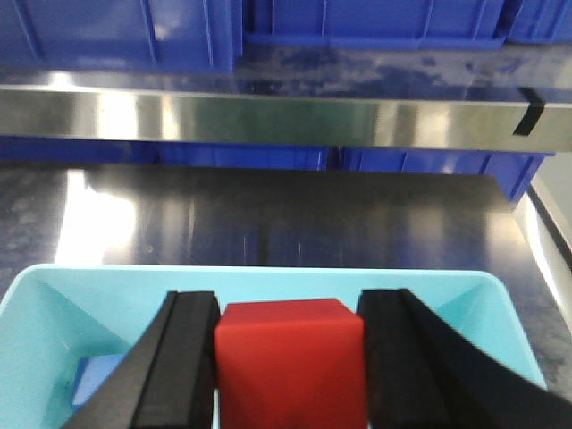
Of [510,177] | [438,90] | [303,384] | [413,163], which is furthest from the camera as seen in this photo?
[510,177]

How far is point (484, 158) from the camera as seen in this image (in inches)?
38.87

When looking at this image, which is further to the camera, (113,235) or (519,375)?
(113,235)

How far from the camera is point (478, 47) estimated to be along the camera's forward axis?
616 millimetres

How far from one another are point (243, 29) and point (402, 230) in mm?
338

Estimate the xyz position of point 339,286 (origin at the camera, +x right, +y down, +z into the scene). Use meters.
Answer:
(0.037, 0.062, 0.306)

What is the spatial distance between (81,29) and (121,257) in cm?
25.8

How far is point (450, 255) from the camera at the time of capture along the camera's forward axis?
0.45 m

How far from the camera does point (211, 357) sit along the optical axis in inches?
3.67

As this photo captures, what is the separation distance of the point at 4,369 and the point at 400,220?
375mm

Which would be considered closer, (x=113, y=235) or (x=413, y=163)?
(x=113, y=235)

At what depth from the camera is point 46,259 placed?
42.5 centimetres

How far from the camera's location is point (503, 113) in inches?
18.70

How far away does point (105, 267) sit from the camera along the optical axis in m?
0.29

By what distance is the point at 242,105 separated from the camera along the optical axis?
0.47 m

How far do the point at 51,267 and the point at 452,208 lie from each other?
1.320ft

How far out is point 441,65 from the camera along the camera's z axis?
574 mm

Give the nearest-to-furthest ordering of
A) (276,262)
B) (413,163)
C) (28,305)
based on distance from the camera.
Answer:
1. (28,305)
2. (276,262)
3. (413,163)

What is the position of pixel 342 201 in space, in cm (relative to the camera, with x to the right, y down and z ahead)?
(6.4, 0.5, 50.0)

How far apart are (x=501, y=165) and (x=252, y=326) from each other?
1065 mm

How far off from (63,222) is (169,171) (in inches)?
5.02

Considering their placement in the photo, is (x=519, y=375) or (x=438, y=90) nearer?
(x=519, y=375)

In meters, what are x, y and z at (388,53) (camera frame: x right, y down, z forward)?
(0.137, -0.195, 0.594)
